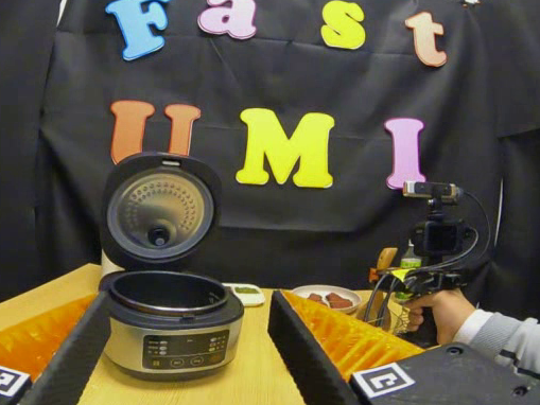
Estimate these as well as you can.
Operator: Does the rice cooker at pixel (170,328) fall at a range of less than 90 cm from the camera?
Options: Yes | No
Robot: Yes
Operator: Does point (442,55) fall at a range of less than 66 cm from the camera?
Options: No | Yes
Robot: No
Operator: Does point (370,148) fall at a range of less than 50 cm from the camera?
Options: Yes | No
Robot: No
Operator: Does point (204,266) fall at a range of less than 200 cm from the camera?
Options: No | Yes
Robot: Yes
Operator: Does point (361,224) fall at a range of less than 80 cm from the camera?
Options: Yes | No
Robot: No
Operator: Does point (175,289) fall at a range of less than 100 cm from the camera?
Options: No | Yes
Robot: Yes
